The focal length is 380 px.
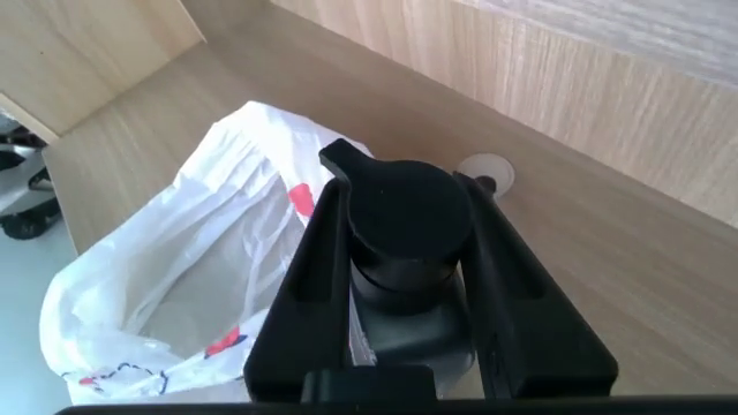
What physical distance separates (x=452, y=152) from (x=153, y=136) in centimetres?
43.4

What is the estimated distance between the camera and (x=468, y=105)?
433 millimetres

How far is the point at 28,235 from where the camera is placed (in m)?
1.456

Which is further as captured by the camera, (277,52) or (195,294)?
(277,52)

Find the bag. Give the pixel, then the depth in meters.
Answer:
[173, 287], 0.387 meters

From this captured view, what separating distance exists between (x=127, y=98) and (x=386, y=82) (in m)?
0.451

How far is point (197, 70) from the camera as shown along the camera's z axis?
63.3 centimetres

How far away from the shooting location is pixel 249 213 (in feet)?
1.362

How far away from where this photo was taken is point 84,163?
0.554 metres

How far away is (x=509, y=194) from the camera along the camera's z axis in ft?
1.217

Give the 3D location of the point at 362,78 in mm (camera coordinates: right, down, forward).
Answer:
(-8, -175, 519)

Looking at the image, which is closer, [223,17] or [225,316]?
[225,316]

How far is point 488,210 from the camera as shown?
104mm

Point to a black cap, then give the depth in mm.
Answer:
(406,219), 101 mm

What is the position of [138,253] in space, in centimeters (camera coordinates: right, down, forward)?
(-25.1, 5.2, 40.9)

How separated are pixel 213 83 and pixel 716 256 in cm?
64.7

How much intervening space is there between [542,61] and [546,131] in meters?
0.079

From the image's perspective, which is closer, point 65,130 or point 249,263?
point 249,263

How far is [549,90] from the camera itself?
0.338 m
